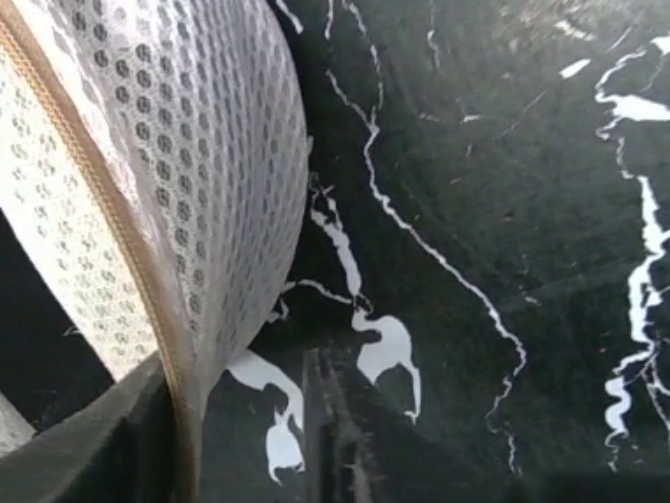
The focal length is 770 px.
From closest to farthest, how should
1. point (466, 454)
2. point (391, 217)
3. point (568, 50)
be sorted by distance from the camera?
point (466, 454) → point (568, 50) → point (391, 217)

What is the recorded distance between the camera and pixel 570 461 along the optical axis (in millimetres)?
190

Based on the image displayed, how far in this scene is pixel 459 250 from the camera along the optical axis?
0.193 metres

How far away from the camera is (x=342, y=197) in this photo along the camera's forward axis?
20.4cm

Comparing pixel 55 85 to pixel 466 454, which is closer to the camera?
pixel 466 454

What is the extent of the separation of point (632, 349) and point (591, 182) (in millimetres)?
39

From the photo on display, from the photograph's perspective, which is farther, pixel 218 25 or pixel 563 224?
pixel 563 224

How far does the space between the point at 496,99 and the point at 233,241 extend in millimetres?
77

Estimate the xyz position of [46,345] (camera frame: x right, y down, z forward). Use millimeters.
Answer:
(-99, 32, 254)

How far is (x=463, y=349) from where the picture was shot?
197mm

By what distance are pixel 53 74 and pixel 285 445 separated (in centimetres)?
14.4

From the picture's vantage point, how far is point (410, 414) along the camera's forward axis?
4.13 inches

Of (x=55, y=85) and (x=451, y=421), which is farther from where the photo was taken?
(x=451, y=421)

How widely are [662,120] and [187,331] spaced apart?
0.360ft

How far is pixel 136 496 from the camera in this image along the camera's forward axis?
0.345 feet

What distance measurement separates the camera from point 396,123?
194 mm

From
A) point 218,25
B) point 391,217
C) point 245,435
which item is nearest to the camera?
point 218,25

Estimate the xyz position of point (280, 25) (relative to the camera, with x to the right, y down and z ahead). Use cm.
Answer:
(-1.5, -6.0, 20.3)

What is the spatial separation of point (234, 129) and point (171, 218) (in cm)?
2.6

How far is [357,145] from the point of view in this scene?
0.200 m

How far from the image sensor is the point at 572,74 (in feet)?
0.567

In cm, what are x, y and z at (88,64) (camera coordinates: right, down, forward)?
(-4.0, -3.0, 12.2)

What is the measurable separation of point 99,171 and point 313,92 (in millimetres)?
93
